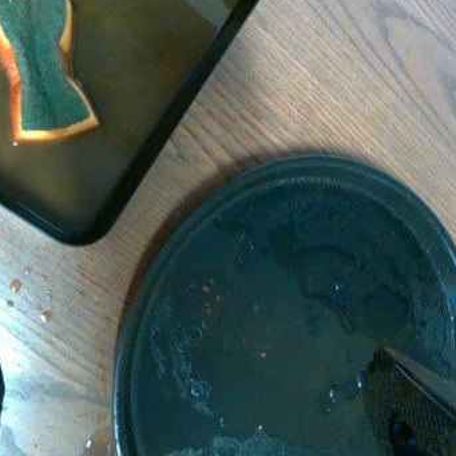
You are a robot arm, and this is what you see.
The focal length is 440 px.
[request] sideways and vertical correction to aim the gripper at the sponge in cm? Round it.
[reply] Left: 10 centimetres / up: 6 centimetres
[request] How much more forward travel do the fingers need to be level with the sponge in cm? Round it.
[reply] 23 centimetres
